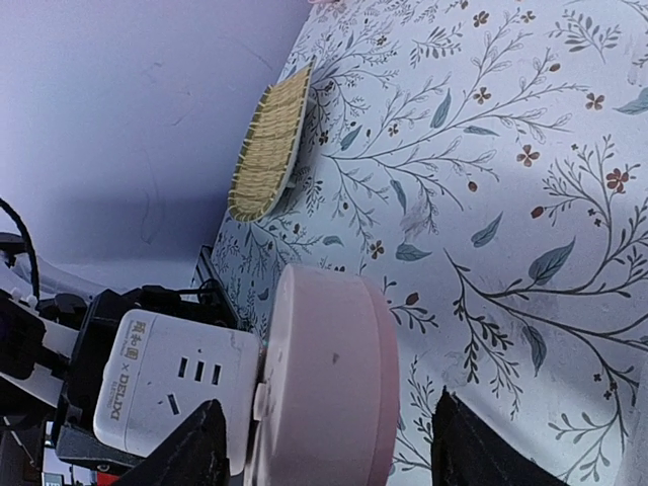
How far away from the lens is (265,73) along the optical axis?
590mm

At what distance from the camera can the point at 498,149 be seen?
19.5 cm

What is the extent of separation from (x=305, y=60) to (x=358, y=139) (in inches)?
9.58

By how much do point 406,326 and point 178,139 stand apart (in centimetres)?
51.9

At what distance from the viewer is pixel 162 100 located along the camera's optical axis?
1.706 feet

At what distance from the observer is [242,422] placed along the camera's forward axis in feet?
0.345

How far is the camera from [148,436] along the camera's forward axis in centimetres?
9.5

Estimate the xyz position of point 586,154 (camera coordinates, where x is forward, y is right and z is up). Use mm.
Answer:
(146, 141, 47)

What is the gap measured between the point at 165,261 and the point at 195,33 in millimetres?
430

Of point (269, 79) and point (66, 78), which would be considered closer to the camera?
point (66, 78)

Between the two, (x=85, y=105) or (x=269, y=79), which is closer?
(x=85, y=105)

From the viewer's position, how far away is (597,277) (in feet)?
0.432

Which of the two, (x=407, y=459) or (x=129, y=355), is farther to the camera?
(x=407, y=459)

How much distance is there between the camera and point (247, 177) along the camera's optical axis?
1.497ft

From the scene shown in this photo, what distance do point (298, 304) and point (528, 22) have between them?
24.9 centimetres

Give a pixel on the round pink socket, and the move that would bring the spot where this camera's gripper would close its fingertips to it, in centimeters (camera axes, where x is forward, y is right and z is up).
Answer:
[329, 381], offset (-2.1, -0.1, 2.1)

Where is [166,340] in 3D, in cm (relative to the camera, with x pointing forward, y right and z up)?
(11.5, -5.9, -3.7)

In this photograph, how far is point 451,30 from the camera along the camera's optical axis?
9.67 inches
